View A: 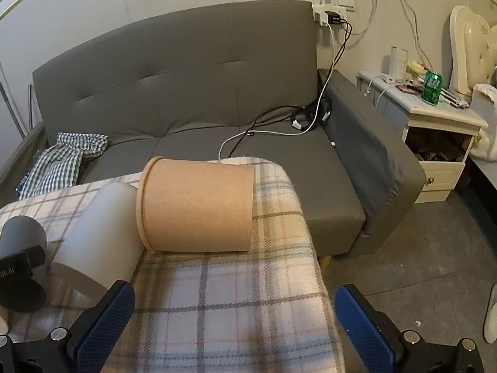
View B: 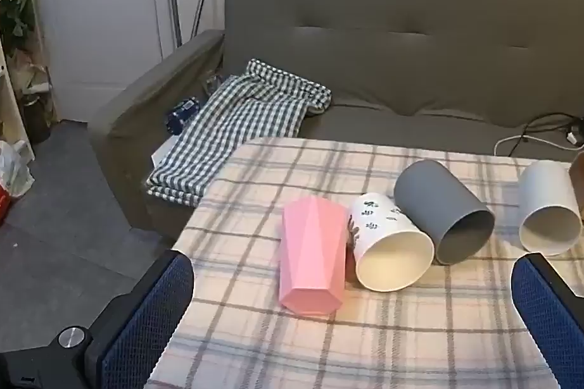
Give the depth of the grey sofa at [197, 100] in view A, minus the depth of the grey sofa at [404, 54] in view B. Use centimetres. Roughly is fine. -30 centimeters
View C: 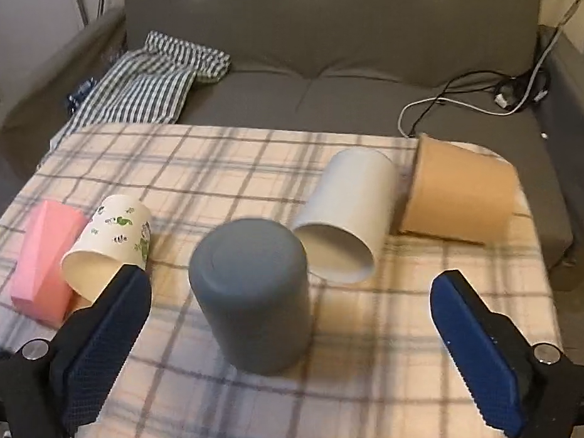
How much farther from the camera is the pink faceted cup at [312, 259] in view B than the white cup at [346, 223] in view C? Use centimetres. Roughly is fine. 5 centimeters
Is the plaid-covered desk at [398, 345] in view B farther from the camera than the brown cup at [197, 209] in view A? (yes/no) yes
